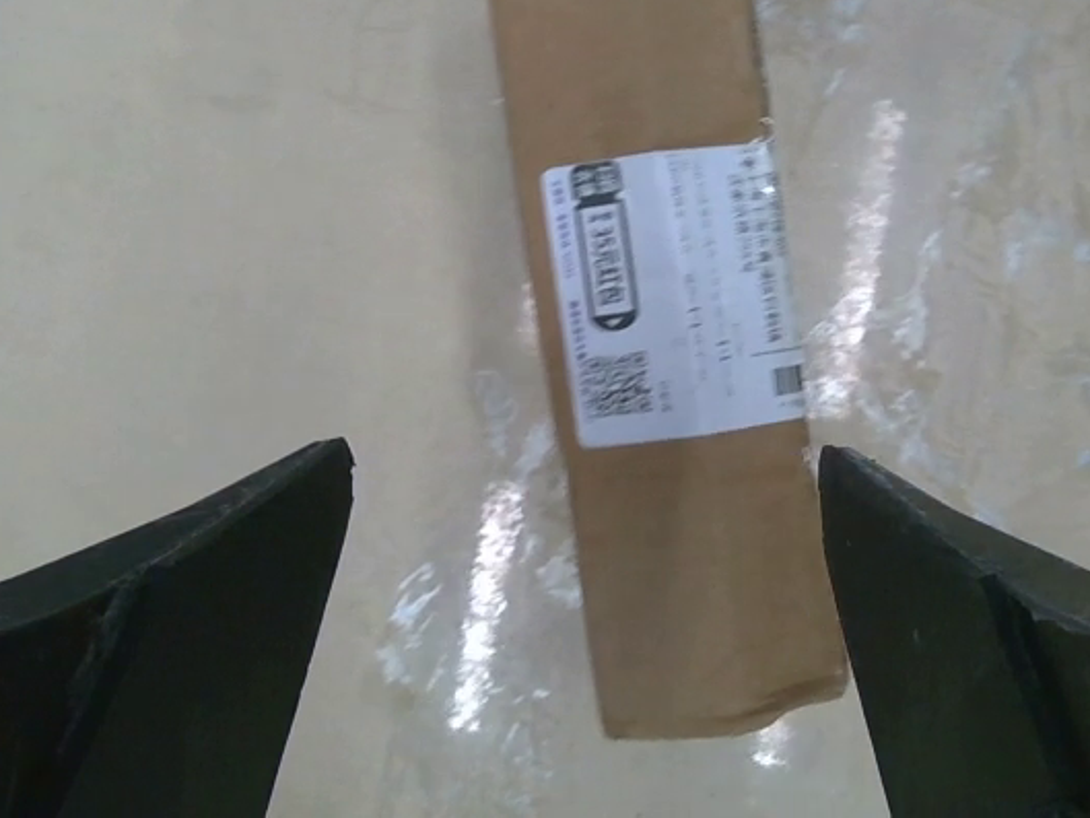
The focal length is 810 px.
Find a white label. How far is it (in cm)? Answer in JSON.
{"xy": [668, 240], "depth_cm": 21.4}
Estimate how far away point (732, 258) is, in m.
0.21
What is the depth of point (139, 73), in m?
0.29
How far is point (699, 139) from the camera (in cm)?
21.4
